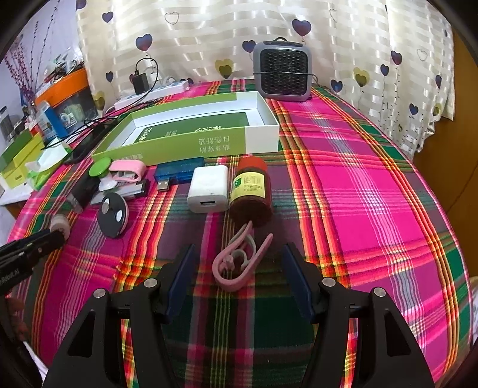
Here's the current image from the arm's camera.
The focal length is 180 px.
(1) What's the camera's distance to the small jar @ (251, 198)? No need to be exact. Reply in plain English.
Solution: I'd estimate 123 millimeters.
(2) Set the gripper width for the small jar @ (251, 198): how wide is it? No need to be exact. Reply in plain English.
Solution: 28 millimeters
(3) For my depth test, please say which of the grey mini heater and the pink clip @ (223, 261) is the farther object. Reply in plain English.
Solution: Farther: the grey mini heater
